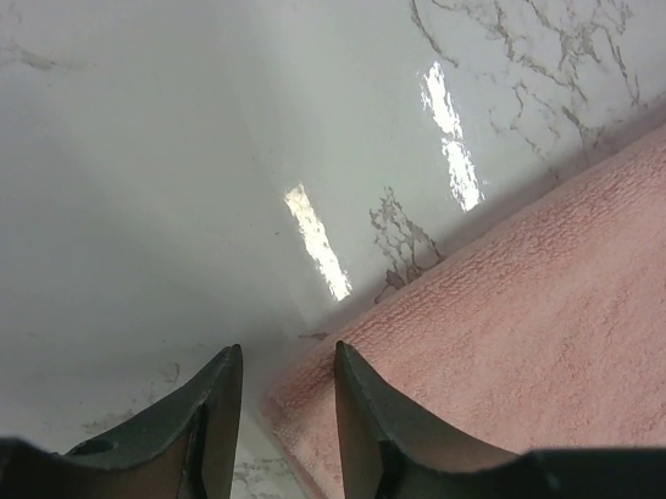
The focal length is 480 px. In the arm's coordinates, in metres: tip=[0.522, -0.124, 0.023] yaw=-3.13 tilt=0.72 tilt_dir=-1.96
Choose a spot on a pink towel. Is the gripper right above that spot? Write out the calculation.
Pink towel: pixel (534, 341)
Where the gripper would land: (277, 344)
Error right in the image ≈ 0.103 m
Error up in the image ≈ -0.008 m
Image right, in the arm's axes = (cos(yaw), sin(yaw)) = (cos(-3.13), sin(-3.13)) = (-1.000, -0.012)
Image up, in the arm's axes = (-sin(yaw), cos(yaw)) = (0.012, -1.000)
Move = error right × image right + error up × image up = 0.103 × (-1.000, -0.012) + (-0.008) × (0.012, -1.000) = (-0.103, 0.007) m
Target = tip + move = (0.522, -0.124) + (-0.103, 0.007) = (0.419, -0.117) m
Distance to move = √((-0.103)² + 0.007²) = 0.103 m
Lined up (within 0.02 m)? 0.103 ≥ 0.02, so no
